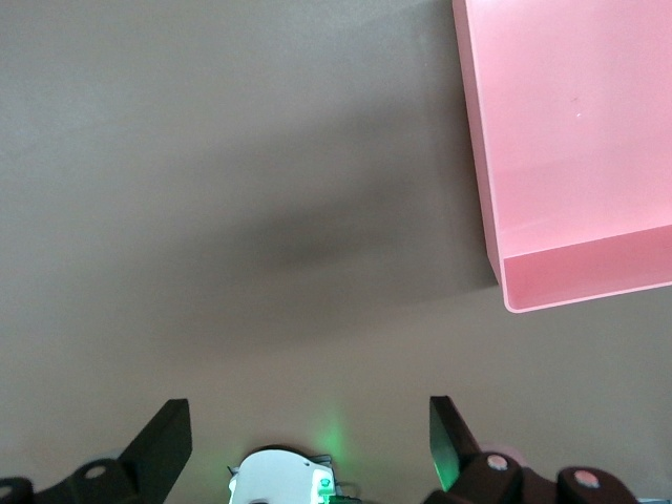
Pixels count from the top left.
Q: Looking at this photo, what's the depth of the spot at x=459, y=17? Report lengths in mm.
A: About 360 mm
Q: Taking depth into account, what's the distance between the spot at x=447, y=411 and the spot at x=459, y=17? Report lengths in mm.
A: About 356 mm
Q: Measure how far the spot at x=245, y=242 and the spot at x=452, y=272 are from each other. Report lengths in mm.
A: About 265 mm
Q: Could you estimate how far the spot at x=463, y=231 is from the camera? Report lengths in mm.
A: About 490 mm
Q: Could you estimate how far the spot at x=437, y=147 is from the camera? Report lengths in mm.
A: About 450 mm
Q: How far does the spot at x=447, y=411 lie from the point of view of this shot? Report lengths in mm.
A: About 132 mm
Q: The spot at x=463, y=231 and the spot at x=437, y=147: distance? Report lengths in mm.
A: About 108 mm
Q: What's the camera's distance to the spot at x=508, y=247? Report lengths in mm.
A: About 492 mm
